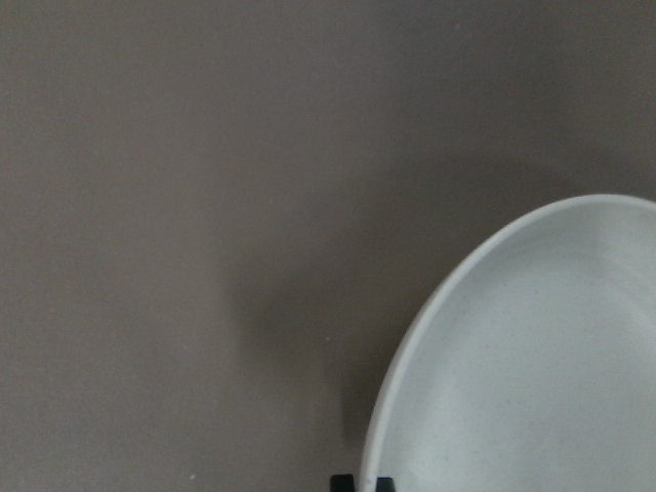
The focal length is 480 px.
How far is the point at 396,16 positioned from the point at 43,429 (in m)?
0.182

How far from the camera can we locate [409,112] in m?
0.176

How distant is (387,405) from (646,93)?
0.172 metres

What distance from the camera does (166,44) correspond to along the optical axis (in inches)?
6.04

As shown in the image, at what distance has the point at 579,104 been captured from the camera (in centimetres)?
19.5

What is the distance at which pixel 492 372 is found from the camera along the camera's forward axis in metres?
0.181

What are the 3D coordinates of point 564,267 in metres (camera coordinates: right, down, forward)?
(0.093, 0.007, 0.188)

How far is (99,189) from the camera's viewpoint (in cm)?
14.9

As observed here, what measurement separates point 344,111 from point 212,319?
0.085 metres

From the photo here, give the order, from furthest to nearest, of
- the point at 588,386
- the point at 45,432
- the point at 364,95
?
the point at 588,386 > the point at 364,95 > the point at 45,432

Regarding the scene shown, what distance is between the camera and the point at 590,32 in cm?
19.5

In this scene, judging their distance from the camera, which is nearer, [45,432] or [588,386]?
[45,432]

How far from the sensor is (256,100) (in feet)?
0.529

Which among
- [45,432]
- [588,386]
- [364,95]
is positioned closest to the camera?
[45,432]

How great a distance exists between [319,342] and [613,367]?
0.123m

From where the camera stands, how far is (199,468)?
0.158 meters

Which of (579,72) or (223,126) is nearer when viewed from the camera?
(223,126)

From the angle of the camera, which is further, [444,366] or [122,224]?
[444,366]

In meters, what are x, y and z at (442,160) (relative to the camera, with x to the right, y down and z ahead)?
(0.043, -0.033, 0.180)

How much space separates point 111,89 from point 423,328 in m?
0.132

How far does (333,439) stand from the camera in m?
0.170

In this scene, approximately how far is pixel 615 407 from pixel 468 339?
0.237ft

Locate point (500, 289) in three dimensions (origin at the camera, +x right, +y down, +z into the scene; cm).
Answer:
(6.6, 1.6, 18.2)
